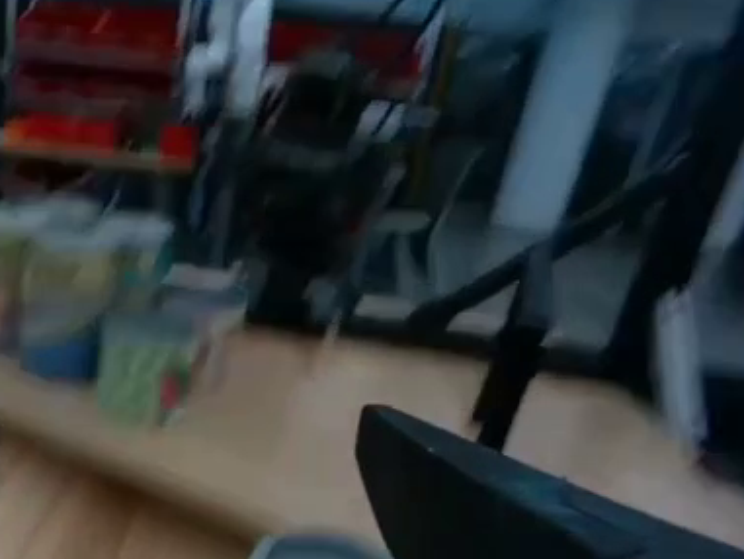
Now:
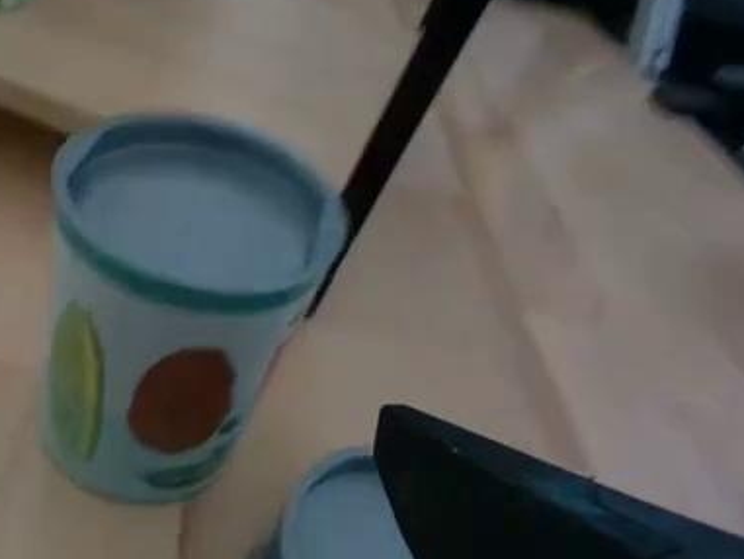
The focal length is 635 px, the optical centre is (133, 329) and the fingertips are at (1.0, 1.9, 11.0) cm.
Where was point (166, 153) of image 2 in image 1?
[318, 558]
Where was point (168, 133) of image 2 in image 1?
[316, 542]
